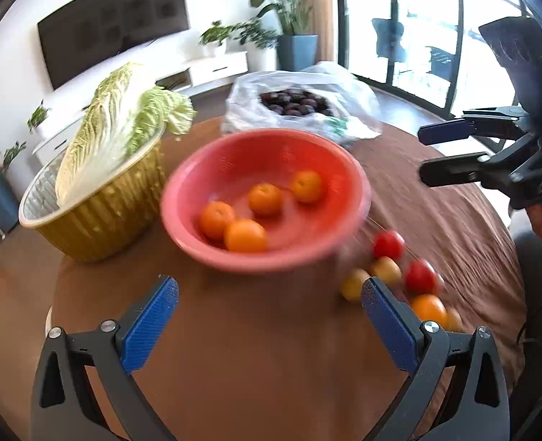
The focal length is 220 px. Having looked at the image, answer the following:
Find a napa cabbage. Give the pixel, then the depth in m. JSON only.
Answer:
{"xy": [102, 141], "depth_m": 0.175}

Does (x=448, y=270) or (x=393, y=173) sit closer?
(x=448, y=270)

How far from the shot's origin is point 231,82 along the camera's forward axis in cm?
195.8

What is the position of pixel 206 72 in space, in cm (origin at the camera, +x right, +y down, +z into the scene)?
(-53.9, -123.6, 149.6)

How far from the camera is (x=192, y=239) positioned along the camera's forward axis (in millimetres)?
162

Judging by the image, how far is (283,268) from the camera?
0.142 meters

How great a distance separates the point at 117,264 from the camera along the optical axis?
0.695ft

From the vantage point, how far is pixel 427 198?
0.247m

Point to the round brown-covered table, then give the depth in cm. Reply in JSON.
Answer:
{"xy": [276, 345], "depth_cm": 15.6}

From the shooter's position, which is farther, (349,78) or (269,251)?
(349,78)

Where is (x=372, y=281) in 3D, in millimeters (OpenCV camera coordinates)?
(51, 31, 100)

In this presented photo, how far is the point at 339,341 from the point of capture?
15.3cm

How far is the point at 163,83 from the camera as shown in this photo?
1547 mm

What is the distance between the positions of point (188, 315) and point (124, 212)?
0.127 metres

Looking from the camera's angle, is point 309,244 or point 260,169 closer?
point 309,244

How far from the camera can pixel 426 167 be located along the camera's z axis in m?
0.112

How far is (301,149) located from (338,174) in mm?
63

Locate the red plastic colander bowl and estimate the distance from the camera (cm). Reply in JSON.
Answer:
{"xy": [190, 237], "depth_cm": 16.3}

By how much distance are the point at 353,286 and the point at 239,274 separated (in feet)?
0.335

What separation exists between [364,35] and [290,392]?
2980mm
